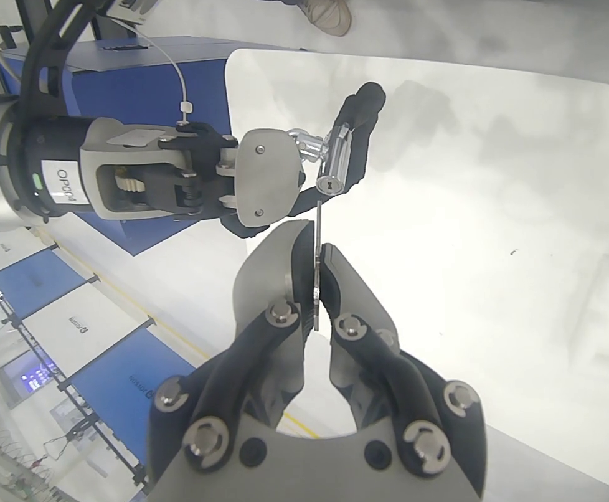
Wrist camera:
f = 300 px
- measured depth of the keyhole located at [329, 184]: 18.3 centimetres
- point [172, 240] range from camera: 247.8 centimetres
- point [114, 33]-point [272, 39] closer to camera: point [272, 39]
